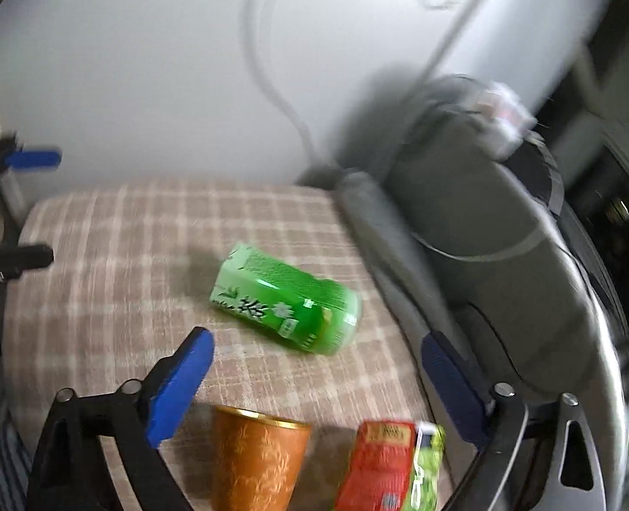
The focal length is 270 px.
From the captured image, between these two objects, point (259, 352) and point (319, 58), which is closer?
point (259, 352)

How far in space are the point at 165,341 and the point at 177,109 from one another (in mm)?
274

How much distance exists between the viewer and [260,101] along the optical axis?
0.305 m

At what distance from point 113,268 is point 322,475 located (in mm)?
270

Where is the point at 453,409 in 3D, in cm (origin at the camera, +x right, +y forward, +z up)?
(4.8, 7.2, -5.3)

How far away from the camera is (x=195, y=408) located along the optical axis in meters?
0.175

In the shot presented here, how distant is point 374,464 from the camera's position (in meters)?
0.146

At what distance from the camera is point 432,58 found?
28.4 centimetres

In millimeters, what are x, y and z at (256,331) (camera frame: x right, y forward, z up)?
(-53, 236, -70)

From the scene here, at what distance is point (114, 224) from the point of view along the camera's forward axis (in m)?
0.229

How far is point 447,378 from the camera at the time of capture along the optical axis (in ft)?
0.261

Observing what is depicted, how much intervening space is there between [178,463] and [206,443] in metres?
0.031

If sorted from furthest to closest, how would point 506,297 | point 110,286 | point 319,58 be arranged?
point 319,58 > point 506,297 > point 110,286

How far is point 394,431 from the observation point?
161mm

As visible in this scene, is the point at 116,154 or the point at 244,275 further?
the point at 116,154

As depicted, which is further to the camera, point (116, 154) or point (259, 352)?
point (116, 154)

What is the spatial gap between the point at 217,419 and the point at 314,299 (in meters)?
0.116

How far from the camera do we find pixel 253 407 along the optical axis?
0.195m

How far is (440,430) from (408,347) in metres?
0.130

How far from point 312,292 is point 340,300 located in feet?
0.077

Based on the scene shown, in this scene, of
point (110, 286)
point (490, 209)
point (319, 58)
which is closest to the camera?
point (110, 286)

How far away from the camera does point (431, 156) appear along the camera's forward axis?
1.031ft

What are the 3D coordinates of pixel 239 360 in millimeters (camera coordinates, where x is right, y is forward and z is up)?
(-65, 213, -90)
